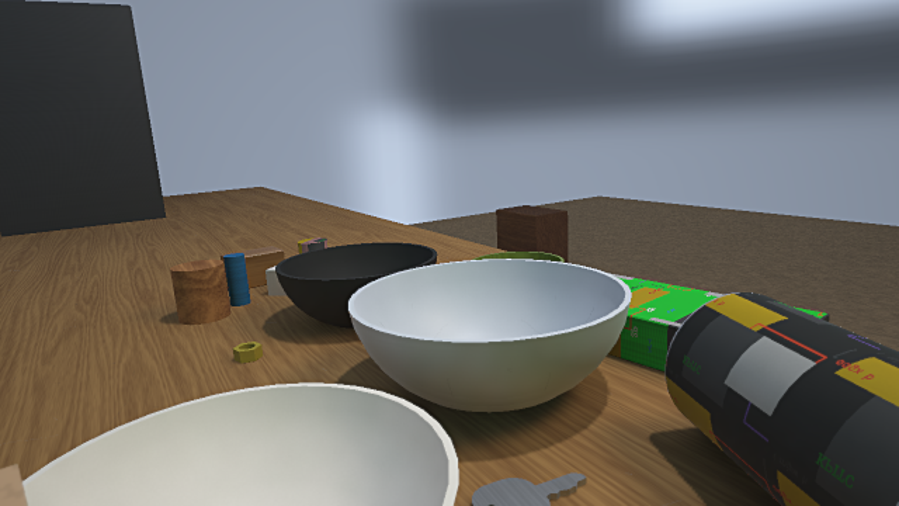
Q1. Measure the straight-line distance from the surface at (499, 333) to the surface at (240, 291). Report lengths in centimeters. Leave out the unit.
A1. 25.7

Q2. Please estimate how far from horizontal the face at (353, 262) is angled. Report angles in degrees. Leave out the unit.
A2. 69

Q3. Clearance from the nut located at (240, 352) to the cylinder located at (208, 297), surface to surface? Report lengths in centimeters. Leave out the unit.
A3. 9.3

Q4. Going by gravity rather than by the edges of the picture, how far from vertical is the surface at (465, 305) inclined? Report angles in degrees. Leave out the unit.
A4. 33

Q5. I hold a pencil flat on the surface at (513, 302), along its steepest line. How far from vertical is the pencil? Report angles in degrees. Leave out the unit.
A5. 32

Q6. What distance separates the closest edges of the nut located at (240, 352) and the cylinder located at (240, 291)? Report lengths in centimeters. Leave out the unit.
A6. 12.6

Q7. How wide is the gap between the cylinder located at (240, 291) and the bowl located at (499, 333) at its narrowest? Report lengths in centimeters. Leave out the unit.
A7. 20.3

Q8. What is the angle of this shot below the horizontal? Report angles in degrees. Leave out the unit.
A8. 12

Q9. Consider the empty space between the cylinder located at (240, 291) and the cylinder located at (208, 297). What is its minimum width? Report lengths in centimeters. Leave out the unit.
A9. 0.9

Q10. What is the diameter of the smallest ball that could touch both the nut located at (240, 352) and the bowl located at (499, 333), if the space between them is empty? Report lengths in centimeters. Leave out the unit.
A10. 9.5

